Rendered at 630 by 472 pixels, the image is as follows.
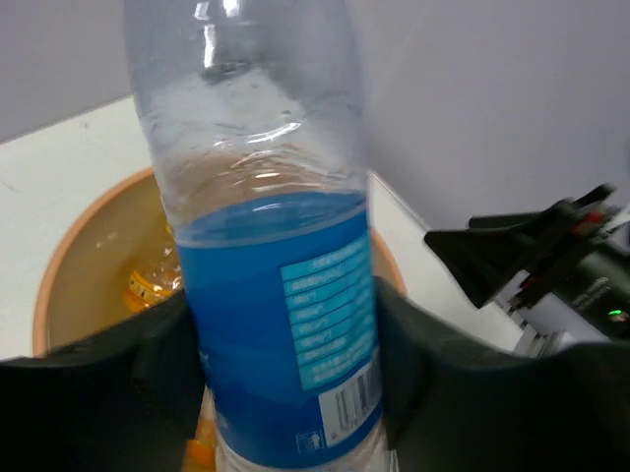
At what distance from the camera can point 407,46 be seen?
56.8 cm

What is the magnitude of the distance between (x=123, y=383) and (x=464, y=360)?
0.069 meters

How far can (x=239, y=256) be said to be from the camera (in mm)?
103

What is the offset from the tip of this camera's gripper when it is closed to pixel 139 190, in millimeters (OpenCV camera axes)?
(-112, -51, 118)

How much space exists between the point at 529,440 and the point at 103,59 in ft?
2.038

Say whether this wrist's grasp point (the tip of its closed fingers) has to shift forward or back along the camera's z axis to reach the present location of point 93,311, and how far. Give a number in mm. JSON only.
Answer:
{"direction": "forward", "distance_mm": 122}

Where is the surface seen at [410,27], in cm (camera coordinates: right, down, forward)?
(14.9, -30.6, 55.0)

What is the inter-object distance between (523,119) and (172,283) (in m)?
0.489

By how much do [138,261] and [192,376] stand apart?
0.716 feet

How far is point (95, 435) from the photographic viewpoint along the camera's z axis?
7.1cm

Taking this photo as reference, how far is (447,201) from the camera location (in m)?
0.665

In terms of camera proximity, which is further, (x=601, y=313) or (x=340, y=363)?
(x=601, y=313)

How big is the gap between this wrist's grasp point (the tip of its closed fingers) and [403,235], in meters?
0.512

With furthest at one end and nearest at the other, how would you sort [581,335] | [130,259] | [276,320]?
[581,335] > [130,259] > [276,320]

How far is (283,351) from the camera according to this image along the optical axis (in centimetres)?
10.7

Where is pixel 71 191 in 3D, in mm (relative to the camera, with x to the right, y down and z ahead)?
(-307, -63, 499)

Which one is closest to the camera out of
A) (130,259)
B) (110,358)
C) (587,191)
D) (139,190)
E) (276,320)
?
(110,358)

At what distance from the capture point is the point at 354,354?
0.374 ft

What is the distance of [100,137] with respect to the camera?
1.790 feet

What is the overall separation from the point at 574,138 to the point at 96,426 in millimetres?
587

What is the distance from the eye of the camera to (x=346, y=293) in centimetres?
11.2

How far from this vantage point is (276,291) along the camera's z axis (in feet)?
0.339

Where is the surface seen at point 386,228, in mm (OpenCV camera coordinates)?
(128, -18, 630)

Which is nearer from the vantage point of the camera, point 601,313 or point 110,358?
point 110,358

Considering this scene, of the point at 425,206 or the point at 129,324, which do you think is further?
the point at 425,206

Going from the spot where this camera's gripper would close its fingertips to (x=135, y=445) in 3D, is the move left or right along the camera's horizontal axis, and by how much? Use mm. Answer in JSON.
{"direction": "left", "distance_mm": 34}

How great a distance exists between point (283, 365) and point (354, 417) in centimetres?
2.9
